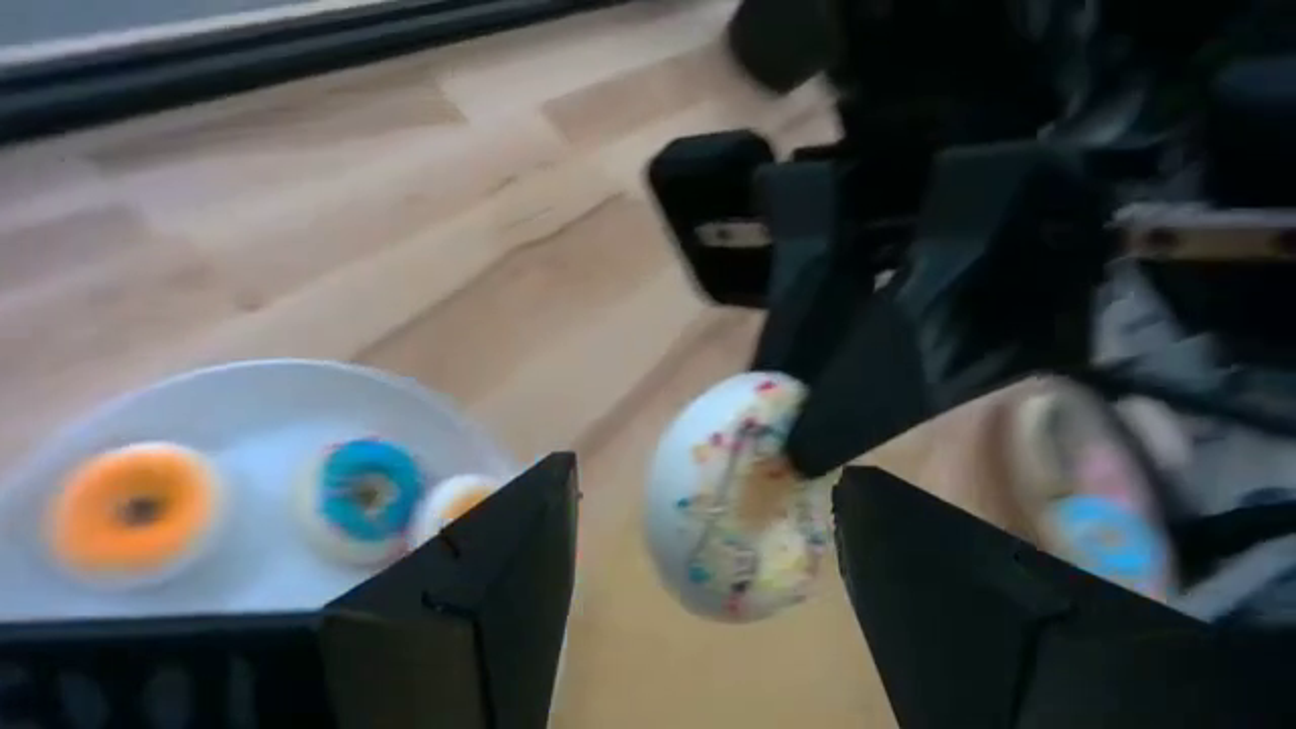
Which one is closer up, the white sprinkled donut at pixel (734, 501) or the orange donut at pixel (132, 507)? The white sprinkled donut.
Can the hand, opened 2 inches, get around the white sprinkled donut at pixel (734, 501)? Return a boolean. True
